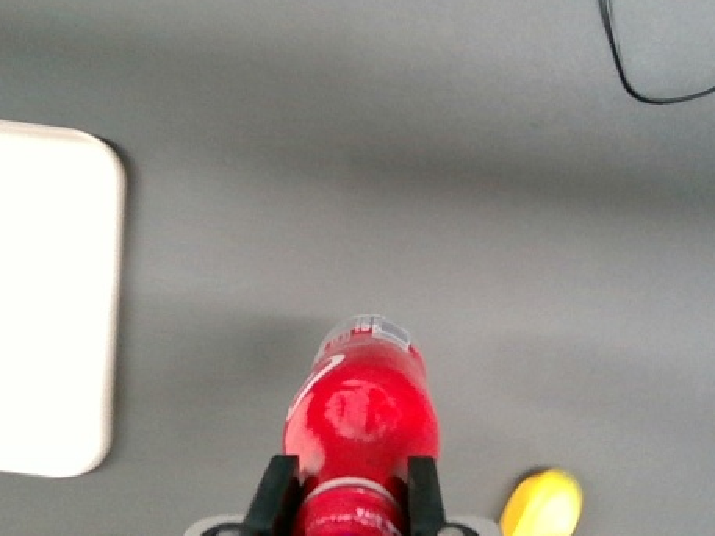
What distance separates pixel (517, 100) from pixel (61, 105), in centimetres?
34.0
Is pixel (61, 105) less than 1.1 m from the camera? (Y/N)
Y
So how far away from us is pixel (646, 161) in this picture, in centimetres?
45.2
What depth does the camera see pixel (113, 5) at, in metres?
0.452
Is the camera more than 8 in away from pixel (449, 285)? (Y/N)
Y
